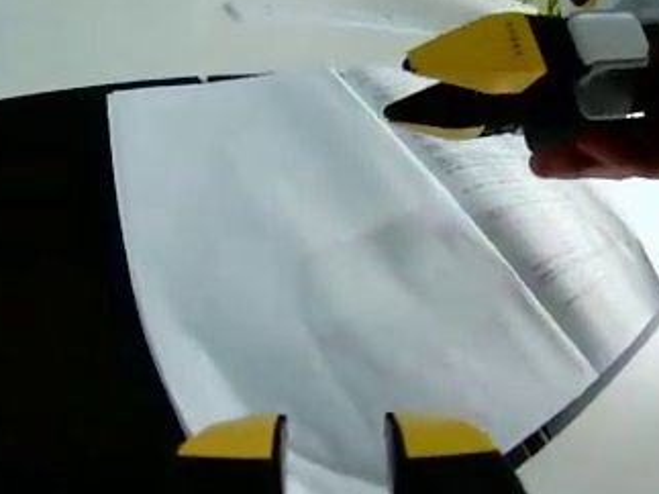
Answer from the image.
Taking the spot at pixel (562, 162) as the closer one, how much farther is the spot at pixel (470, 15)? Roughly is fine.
Around 56 cm, I think.
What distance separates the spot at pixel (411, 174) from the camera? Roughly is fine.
Roughly 26 cm.
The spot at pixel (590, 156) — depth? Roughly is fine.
Its depth is about 18 cm.
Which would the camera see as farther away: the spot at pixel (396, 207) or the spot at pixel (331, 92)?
The spot at pixel (331, 92) is further.
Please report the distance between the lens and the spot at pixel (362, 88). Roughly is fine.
32 cm from the camera.
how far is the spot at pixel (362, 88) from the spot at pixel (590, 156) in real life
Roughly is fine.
19 cm
